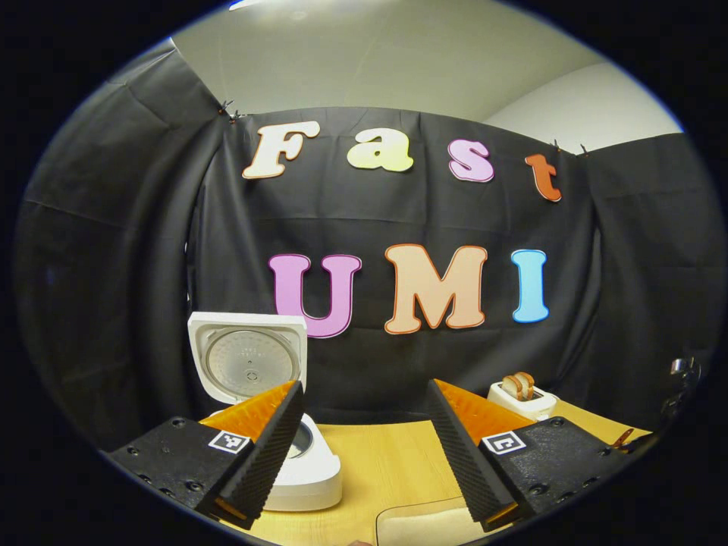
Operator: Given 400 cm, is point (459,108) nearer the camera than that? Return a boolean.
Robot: true
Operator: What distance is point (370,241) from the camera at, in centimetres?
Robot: 79 cm
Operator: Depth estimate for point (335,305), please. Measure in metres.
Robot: 0.78 m
